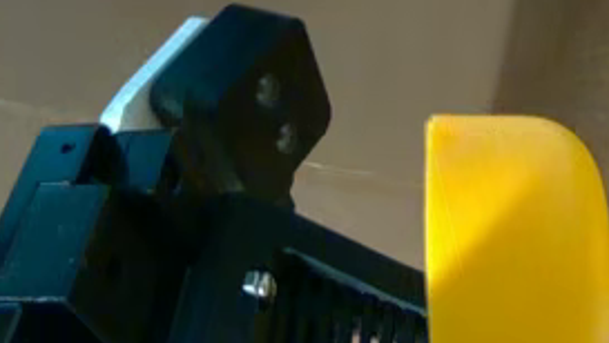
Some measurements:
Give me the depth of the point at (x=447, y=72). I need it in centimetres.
91.4

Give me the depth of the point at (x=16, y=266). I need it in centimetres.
13.8

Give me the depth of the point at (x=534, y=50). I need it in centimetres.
81.7

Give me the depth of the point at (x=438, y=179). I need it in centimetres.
11.9

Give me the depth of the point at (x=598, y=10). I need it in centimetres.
67.9

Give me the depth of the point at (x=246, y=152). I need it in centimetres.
20.3

